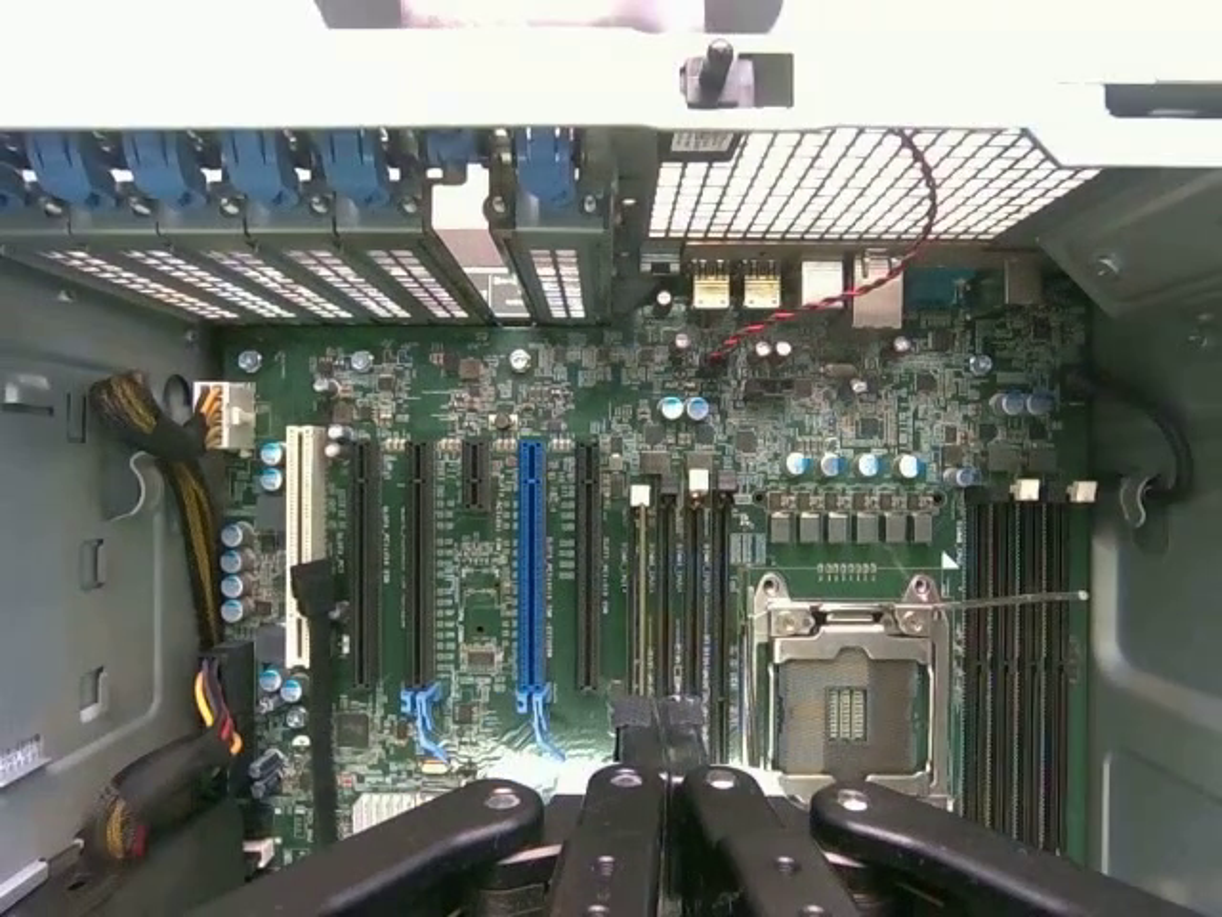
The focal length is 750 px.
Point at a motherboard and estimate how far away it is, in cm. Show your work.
Position in the image: (566, 520)
Endpoints: (224, 569), (1085, 560)
Apparent size = sqrt((1085 - 224)^2 + (569 - 560)^2) = 861 px
Actual size: about 31.6 cm
Distance from the camera = focal length * actual size / apparent size = 750 * 31.6 / 861 = 27.5 cm
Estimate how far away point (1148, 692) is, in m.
0.254
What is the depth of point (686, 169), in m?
0.185
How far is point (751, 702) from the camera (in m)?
0.276
